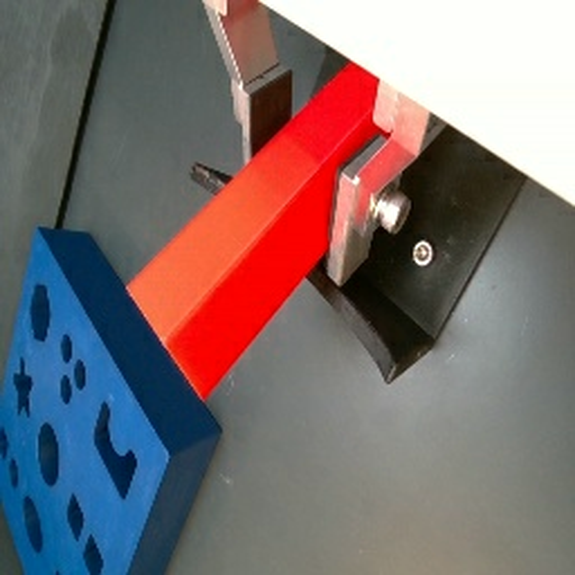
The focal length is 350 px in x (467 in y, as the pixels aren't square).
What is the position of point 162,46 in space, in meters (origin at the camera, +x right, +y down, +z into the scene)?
(-0.102, -0.158, 0.301)

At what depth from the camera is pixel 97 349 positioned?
0.27m

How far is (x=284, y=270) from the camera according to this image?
0.13 metres

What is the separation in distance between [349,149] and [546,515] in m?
0.15

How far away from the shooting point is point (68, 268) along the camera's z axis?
0.31m

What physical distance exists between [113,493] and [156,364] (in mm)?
75

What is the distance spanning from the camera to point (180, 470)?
0.24 meters

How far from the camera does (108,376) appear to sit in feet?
0.85

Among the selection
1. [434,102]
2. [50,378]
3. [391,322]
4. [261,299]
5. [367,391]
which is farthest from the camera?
[50,378]

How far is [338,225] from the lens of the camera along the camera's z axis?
0.14 m

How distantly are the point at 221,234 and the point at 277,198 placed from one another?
2.2cm

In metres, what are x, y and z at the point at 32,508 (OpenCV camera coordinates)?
(-0.251, 0.166, 0.352)

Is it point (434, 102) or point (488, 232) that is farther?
point (488, 232)

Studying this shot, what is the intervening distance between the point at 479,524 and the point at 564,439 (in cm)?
5.0

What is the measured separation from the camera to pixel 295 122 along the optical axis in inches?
5.56

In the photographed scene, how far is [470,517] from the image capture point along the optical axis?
0.570ft

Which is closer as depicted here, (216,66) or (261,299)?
(261,299)

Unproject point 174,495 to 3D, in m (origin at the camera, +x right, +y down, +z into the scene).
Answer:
(-0.077, 0.111, 0.251)

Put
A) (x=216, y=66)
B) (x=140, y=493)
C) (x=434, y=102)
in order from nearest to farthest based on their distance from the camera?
1. (x=434, y=102)
2. (x=140, y=493)
3. (x=216, y=66)

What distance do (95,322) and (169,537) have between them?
14.2 cm

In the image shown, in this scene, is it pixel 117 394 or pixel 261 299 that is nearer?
pixel 261 299

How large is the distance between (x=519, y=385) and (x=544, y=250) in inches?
1.87

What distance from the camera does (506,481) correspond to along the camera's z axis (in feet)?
0.54
